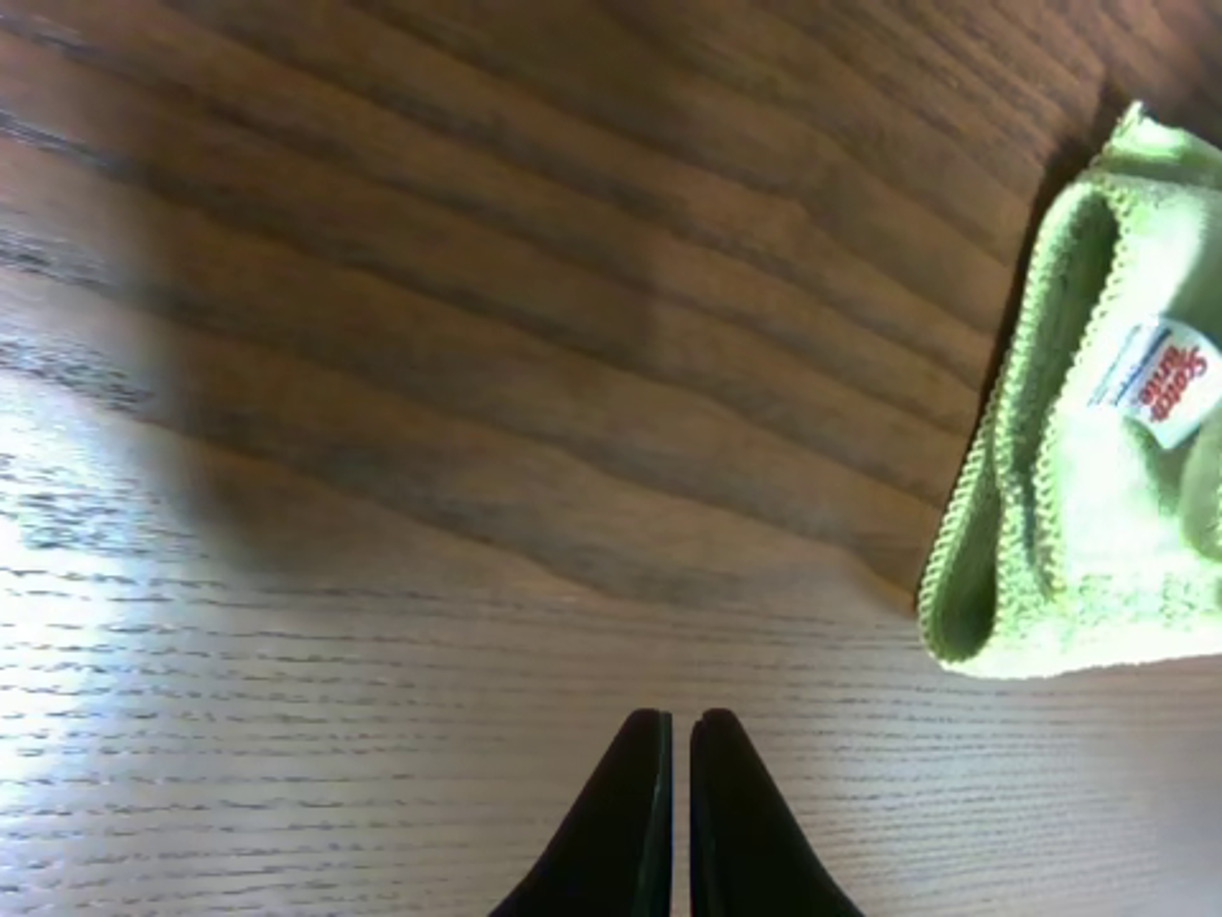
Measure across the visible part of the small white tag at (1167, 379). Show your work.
True size ≈ 1.8 cm
Edge pixels: (1143, 421), (1196, 331)
Size in pixels = √((1196 − 1143)² + (421 − 331)²) = 104 px
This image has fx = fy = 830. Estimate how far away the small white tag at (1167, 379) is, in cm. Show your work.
Distance from the camera = focal length × true size / size in pixels = 830 × 1.8 / 104 = 14.4 cm
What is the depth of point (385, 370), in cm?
11.1
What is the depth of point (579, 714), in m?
0.146
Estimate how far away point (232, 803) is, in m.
0.123
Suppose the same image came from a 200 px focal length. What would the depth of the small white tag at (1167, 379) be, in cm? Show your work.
Distance from the camera = focal length × true size / size in pixels = 200 × 1.8 / 104 = 3.5 cm
